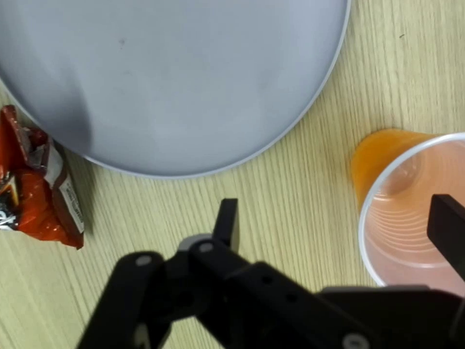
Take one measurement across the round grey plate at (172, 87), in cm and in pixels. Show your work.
Real size ≈ 23.3 cm
Edges: (7, 89), (321, 89)
Apparent size = 321 - 7 = 314 px
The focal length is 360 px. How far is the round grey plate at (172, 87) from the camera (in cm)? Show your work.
Depth = focal length * real size / apparent size = 360 * 23.3 / 314 = 26.7 cm
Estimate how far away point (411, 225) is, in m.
0.296
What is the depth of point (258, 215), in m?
0.303
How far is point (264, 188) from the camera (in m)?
0.296
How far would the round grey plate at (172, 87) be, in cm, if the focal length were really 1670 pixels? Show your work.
Depth = focal length * real size / apparent size = 1670 * 23.3 / 314 = 123.9 cm
